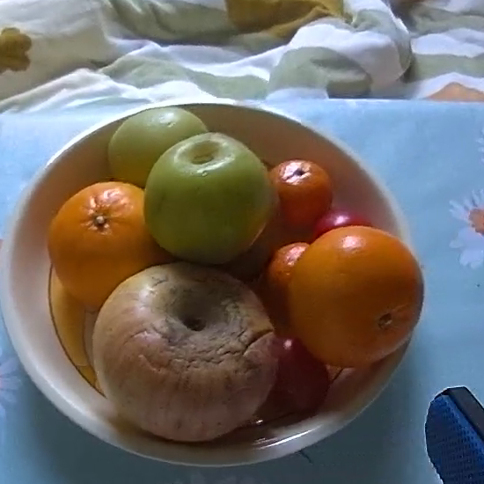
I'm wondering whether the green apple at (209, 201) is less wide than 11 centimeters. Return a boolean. True
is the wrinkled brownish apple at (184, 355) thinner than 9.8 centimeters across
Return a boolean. True
